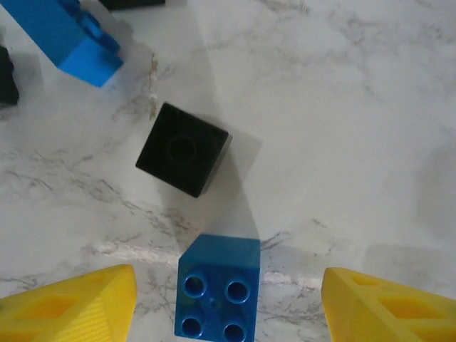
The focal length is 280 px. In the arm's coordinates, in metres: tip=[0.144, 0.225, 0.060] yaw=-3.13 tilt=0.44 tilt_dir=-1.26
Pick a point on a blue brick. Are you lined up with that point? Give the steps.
Blue brick: pixel (217, 292)
Spot straight below the gripper: (233, 270)
Error right in the image ≈ -0.006 m
Error up in the image ≈ -0.009 m
Image right, in the arm's axes = (cos(yaw), sin(yaw)) = (cos(-3.13), sin(-3.13)) = (-1.000, -0.012)
Image up, in the arm's axes = (-sin(yaw), cos(yaw)) = (0.012, -1.000)
Move = error right × image right + error up × image up = -0.006 × (-1.000, -0.012) + (-0.009) × (0.012, -1.000) = (0.006, 0.009) m
Target = tip + move = (0.144, 0.225) + (0.006, 0.009) = (0.150, 0.234) m
Distance to move = √(0.006² + 0.009²) = 0.011 m
Lined up (within 0.02 m)? 0.011 < 0.02, so yes
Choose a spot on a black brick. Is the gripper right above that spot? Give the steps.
Black brick: pixel (183, 148)
Spot straight below the gripper: (233, 270)
Error right in the image ≈ -0.023 m
Error up in the image ≈ 0.046 m
Image right, in the arm's axes = (cos(yaw), sin(yaw)) = (cos(-3.13), sin(-3.13)) = (-1.000, -0.012)
Image up, in the arm's axes = (-sin(yaw), cos(yaw)) = (0.012, -1.000)
Move = error right × image right + error up × image up = -0.023 × (-1.000, -0.012) + 0.046 × (0.012, -1.000) = (0.024, -0.046) m
Target = tip + move = (0.144, 0.225) + (0.024, -0.046) = (0.168, 0.179) m
Distance to move = √(0.024² + (-0.046)²) = 0.052 m
Lined up (within 0.02 m)? 0.052 ≥ 0.02, so no
